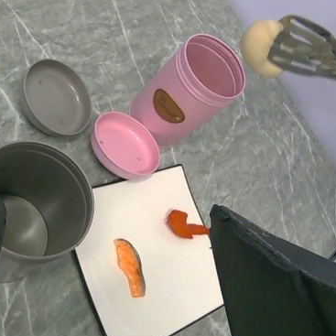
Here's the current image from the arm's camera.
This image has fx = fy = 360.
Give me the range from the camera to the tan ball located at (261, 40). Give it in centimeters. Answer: 35.6 centimeters.
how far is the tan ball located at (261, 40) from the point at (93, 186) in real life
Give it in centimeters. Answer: 26.9 centimeters.
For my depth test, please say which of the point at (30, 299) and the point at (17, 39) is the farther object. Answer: The point at (17, 39).
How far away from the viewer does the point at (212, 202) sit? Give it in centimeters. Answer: 61.3 centimeters.
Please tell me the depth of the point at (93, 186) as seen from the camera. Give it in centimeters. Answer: 47.9 centimeters.
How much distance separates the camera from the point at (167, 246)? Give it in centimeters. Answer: 51.4 centimeters.
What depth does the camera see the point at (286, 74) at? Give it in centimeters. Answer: 90.8 centimeters.
